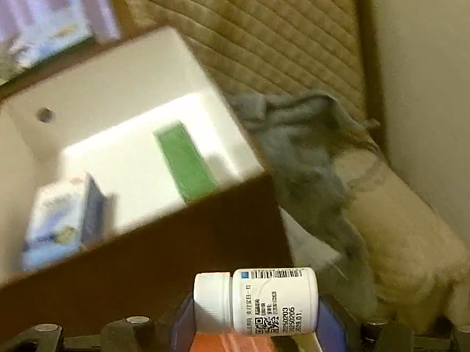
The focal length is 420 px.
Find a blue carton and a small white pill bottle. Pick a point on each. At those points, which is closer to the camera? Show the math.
Blue carton: pixel (66, 218), depth ≈ 36.8 cm
Small white pill bottle: pixel (262, 301), depth ≈ 12.7 cm
Comparison: 12.7 < 36.8
Answer: small white pill bottle
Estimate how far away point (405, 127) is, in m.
0.884
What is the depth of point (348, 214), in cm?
77.6
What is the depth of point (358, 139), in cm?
89.4
